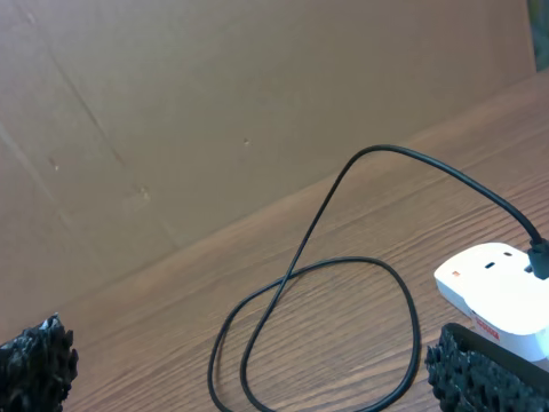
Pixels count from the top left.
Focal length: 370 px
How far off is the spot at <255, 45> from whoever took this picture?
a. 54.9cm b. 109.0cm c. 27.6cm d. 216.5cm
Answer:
a
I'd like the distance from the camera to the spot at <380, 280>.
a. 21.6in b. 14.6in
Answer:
b
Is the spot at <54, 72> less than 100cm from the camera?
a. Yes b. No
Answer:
a
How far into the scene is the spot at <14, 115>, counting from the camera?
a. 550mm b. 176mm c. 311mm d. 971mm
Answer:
a
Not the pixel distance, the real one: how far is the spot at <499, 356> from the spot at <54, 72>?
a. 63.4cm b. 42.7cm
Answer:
a
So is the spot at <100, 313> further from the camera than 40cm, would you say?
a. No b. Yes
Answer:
b
